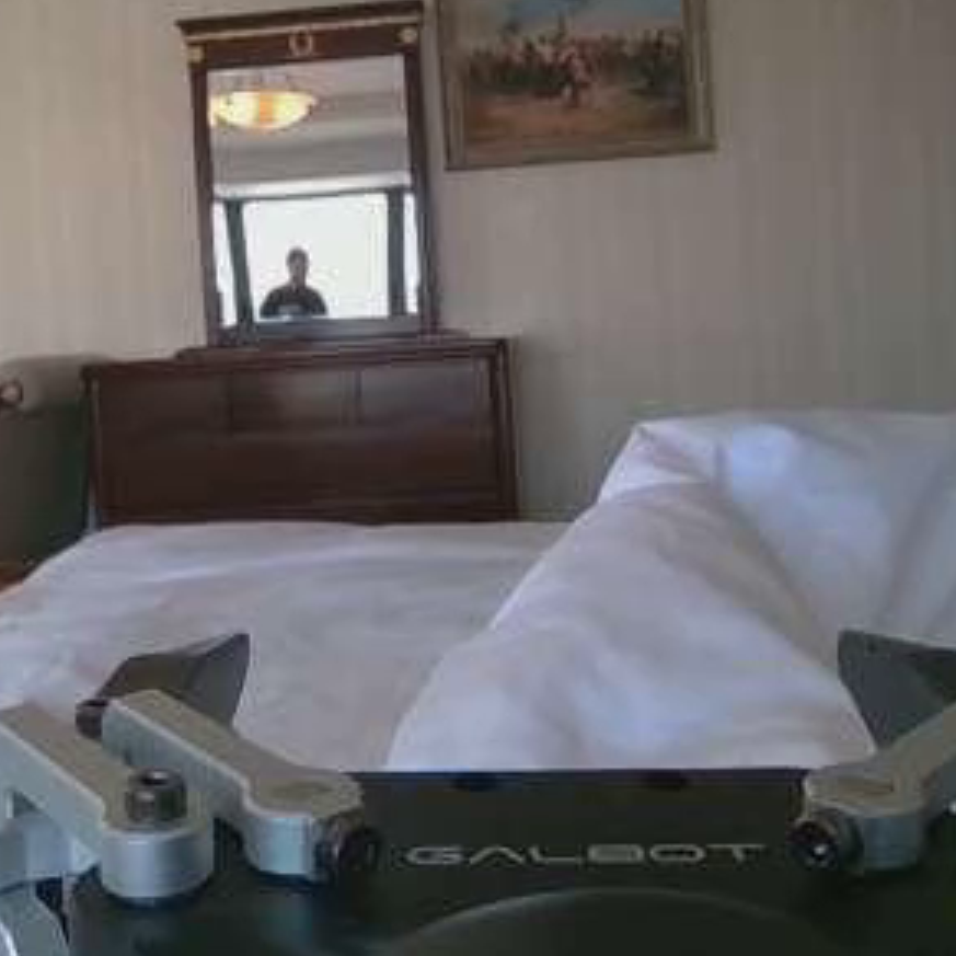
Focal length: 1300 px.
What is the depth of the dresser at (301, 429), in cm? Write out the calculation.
Real size: about 113.0 cm
Opposite edges: (94, 431), (511, 428)
Apparent size = sqrt((511 - 94)^2 + (431 - 428)^2) = 417 px
Depth = focal length * real size / apparent size = 1300 * 113.0 / 417 = 352.3 cm
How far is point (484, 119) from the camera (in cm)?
386.4
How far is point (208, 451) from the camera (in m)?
3.476
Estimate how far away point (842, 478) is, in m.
0.695
